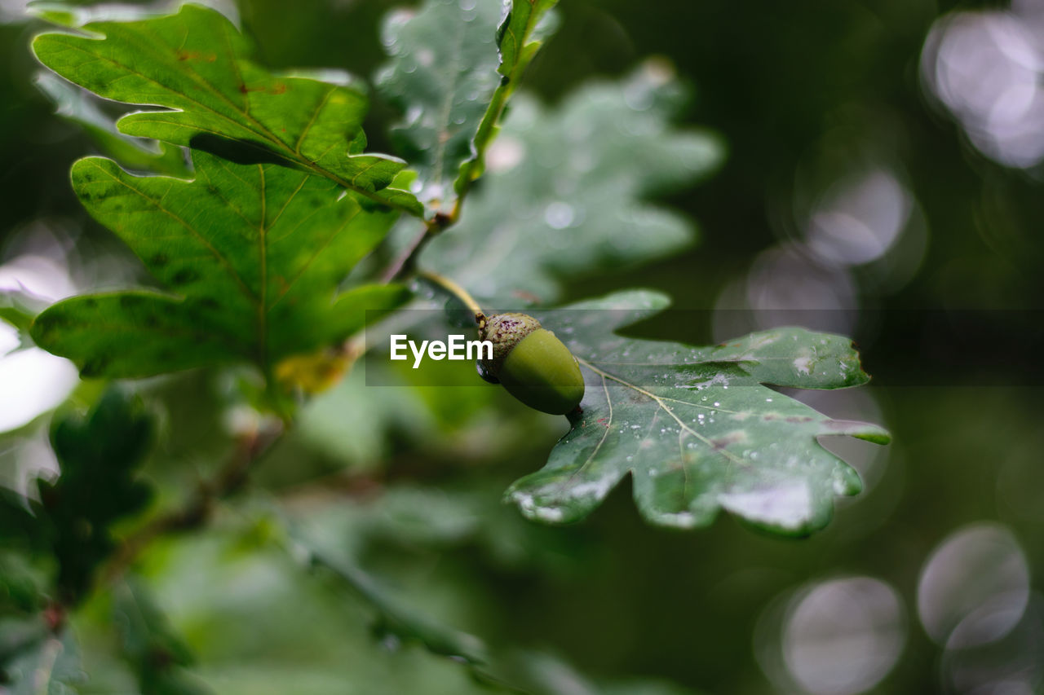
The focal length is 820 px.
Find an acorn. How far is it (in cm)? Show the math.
Location: (530, 363)
Endpoints: (480, 318), (577, 406)
Size in pixels = sqrt((577 - 480)^2 + (406 - 318)^2) = 131 px
Real size: about 2.4 cm
Depth = focal length * real size / size in pixels = 820 * 2.4 / 131 = 15.0 cm
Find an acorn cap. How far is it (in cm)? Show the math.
Location: (504, 336)
Endpoints: (483, 367), (522, 314)
Size in pixels = sqrt((522 - 483)^2 + (367 - 314)^2) = 66 px
Real size: about 1.3 cm
Depth = focal length * real size / size in pixels = 820 * 1.3 / 66 = 16.2 cm
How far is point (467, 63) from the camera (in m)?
0.20
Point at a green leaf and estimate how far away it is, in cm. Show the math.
Location: (697, 423)
Endpoints: (572, 416), (886, 435)
Size in pixels = sqrt((886 - 572)^2 + (435 - 416)^2) = 315 px
Real size: about 5.5 cm
Depth = focal length * real size / size in pixels = 820 * 5.5 / 315 = 14.3 cm
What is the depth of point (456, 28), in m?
0.20
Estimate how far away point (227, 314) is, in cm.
18.2
